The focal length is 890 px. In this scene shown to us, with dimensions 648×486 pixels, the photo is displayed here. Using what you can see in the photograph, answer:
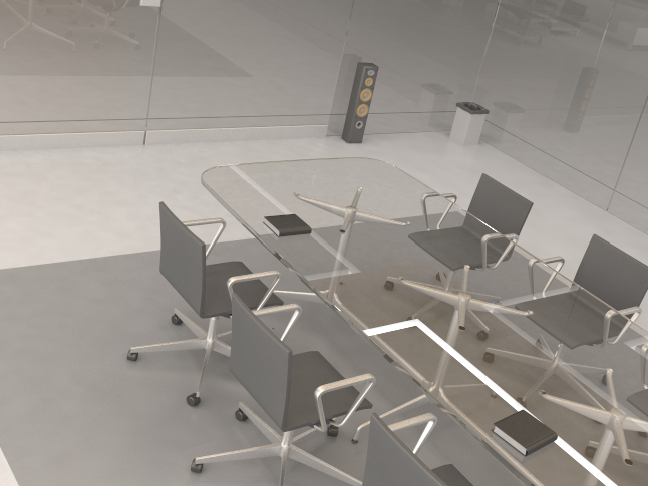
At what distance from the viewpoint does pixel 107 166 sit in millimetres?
6332

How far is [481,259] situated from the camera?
4.45 m

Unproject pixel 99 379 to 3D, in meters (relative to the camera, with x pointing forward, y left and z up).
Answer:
(4.18, 1.03, -0.63)

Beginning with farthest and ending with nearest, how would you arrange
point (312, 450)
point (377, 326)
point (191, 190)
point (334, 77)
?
point (334, 77) > point (191, 190) > point (312, 450) > point (377, 326)

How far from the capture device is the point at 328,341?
4.85m

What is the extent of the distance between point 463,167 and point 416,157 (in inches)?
16.9

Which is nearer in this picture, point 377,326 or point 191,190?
point 377,326

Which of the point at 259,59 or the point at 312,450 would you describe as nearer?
the point at 312,450

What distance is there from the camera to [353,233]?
4411mm

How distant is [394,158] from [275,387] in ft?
14.8

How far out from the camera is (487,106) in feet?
28.0

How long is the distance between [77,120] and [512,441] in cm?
440

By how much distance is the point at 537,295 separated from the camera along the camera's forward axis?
420 centimetres

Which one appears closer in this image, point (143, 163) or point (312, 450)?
point (312, 450)

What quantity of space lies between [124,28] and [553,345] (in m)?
3.96

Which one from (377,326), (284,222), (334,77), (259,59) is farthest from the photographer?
(334,77)

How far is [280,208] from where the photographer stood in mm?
4507

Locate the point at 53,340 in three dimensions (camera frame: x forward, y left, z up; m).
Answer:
(4.38, 1.31, -0.47)

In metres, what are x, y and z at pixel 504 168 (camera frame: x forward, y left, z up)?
(7.99, -1.63, 0.67)

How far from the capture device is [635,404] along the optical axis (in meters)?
3.51

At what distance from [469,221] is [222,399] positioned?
1651 mm

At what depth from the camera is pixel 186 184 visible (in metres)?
6.32

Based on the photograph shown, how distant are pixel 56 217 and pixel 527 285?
291 centimetres
